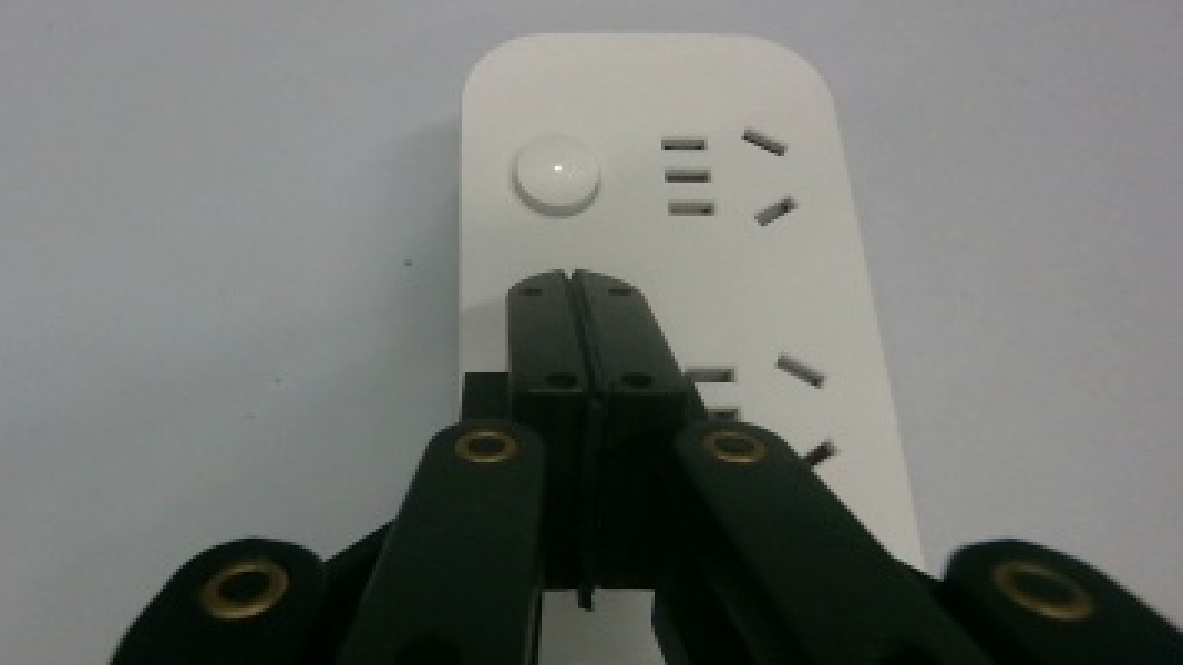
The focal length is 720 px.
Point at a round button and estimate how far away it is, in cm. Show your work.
Pixel: (556, 161)
Opposite edges: (516, 176), (599, 176)
Size in the image = 599 - 516 = 83 px
Actual size ≈ 1.5 cm
Distance = focal length · actual size / size in the image = 720 · 1.5 / 83 = 13.0 cm
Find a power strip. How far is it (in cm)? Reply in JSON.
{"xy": [652, 167], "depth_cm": 12.8}
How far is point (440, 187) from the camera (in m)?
0.162
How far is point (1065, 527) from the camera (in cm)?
13.9
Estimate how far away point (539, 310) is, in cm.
9.7
